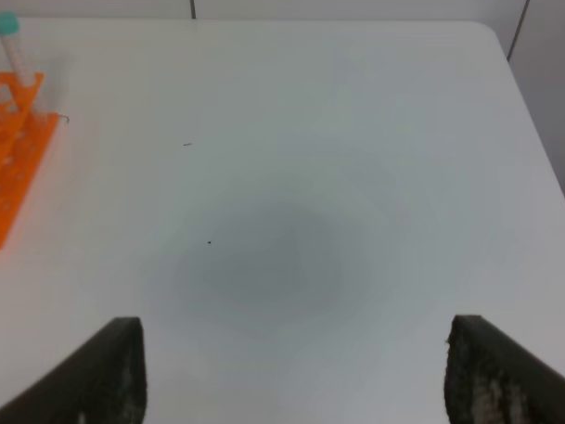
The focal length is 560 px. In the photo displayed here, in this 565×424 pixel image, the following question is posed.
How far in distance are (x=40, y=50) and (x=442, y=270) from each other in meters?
0.503

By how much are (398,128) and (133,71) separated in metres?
0.296

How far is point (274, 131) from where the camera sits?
22.46 inches

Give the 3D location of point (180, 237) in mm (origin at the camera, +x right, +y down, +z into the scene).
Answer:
(-86, 21, 475)

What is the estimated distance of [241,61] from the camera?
0.649m

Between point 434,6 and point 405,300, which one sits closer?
point 405,300

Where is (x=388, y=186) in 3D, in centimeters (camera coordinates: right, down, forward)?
(9.8, -2.4, 52.3)

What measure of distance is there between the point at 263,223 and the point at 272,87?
0.196m

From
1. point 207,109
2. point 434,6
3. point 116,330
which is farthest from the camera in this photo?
point 434,6

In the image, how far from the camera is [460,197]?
1.694 ft

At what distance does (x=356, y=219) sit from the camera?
494 mm

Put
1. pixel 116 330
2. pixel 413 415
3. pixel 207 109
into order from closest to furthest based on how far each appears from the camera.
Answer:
pixel 116 330, pixel 413 415, pixel 207 109

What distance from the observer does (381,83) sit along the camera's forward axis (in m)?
0.631

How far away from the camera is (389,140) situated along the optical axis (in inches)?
22.31

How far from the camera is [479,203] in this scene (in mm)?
512

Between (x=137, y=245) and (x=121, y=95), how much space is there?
0.681ft

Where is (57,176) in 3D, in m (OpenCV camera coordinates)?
(-0.205, -0.032, 0.516)

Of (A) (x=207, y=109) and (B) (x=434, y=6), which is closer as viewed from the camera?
(A) (x=207, y=109)

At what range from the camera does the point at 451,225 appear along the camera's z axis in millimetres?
492

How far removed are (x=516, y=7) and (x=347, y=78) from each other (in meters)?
0.252

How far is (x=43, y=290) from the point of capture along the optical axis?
1.429 ft

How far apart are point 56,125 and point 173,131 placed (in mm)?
115

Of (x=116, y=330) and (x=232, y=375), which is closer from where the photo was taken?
(x=116, y=330)
